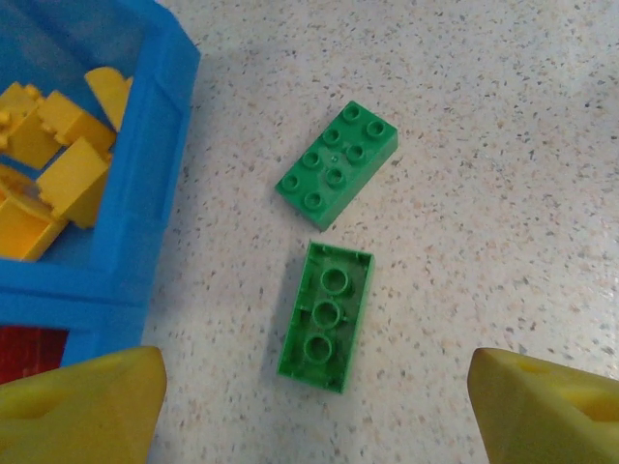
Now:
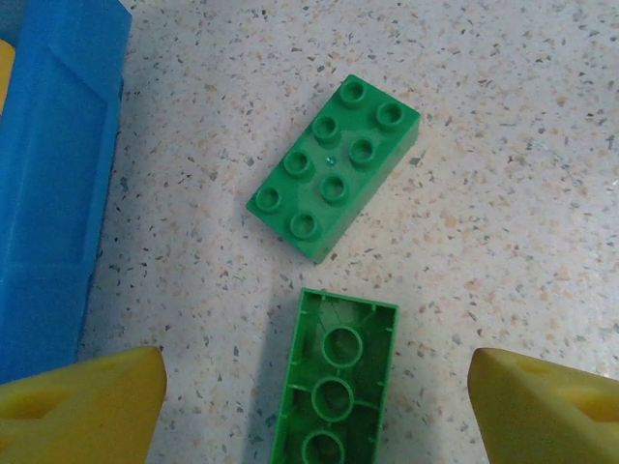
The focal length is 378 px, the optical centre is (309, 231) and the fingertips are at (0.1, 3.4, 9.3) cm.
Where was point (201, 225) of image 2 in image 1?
[241, 203]
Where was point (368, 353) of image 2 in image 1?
[352, 288]
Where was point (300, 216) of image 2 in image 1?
[311, 194]
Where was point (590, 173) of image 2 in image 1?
[516, 175]
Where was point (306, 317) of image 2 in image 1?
[312, 263]
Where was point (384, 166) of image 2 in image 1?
[370, 164]
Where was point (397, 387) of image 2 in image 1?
[373, 317]
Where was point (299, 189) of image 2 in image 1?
[311, 177]
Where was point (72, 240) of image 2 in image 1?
[156, 204]
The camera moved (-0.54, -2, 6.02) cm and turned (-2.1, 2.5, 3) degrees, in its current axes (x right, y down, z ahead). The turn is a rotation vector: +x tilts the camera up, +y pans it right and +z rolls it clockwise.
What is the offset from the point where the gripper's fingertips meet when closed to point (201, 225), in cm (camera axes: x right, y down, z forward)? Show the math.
In image 1: (241, 203)
Lens distortion: small
Corrected for the turn = (241, 203) rotated by (2.1, -2.5, -3) degrees = (222, 193)
Parallax in y = 193 - 225 = -32 px
Pixels from centre = 193 - 231 = -38 px
Depth = (focal length * move down - pixels from centre * move ahead) / parallax = (378 * (-2) - (-38) * 6.02) / (-32) = (-756 - (-228.76)) / (-32) = -527.24 / (-32) = 16.5 cm
Right of the camera = (x - centre x) * depth / focal length = (201 - 309) * 16.5 / 378 = -4.7 cm
Down from the camera = (y - centre y) * depth / focal length = (225 - 231) * 16.5 / 378 = -0.3 cm
From the fingertips = (right, down, depth) - fingertips = (-4.7, -0.3, 16.5) - (0.1, 3.4, 9.3) = (-4.8, -3.7, 7.2) cm
Between the fingers? no
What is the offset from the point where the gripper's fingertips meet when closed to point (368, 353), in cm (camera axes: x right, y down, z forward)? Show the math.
In image 1: (352, 288)
Lens distortion: small
Corrected for the turn = (352, 288) rotated by (2.1, -2.5, -3) degrees = (338, 272)
Parallax in y = 272 - 353 = -81 px
Pixels from centre = 272 - 231 = 41 px
Depth = (focal length * move down - pixels from centre * move ahead) / parallax = (378 * (-2) - 41 * 6.02) / (-81) = (-756 - 246.82) / (-81) = -1002.82 / (-81) = 12.4 cm
Right of the camera = (x - centre x) * depth / focal length = (368 - 309) * 12.4 / 378 = 1.9 cm
Down from the camera = (y - centre y) * depth / focal length = (353 - 231) * 12.4 / 378 = 4.0 cm
From the fingertips = (right, down, depth) - fingertips = (1.9, 4.0, 12.4) - (0.1, 3.4, 9.3) = (1.8, 0.6, 3.1) cm
Between the fingers? no
